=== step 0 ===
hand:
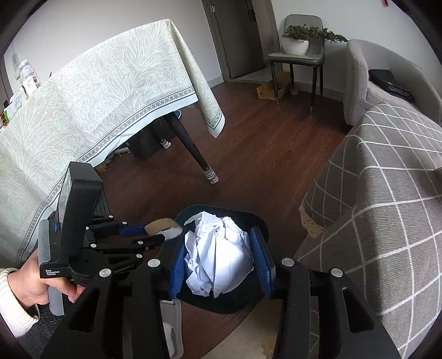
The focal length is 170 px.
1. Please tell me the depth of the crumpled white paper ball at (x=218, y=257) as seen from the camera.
approx. 9.2 centimetres
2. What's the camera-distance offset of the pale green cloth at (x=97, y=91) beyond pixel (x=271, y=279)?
approx. 20.8 centimetres
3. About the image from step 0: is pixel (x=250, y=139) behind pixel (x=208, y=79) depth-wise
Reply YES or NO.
NO
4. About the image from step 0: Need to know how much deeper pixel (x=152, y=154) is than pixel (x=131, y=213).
approx. 30.0 centimetres
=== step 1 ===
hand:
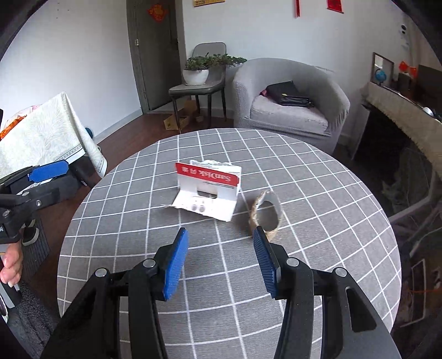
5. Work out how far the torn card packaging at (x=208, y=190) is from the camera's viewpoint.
approx. 20.7 centimetres
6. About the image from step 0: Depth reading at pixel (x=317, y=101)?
approx. 117.7 centimetres
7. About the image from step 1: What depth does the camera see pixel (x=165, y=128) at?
approx. 158.9 centimetres
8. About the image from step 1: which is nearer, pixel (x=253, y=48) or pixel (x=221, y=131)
pixel (x=221, y=131)
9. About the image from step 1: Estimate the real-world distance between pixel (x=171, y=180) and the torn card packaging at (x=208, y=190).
approx. 7.0 centimetres
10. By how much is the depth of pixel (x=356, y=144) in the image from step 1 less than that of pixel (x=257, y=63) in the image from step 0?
103.6 centimetres
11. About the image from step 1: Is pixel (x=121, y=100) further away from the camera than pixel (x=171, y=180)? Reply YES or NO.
YES
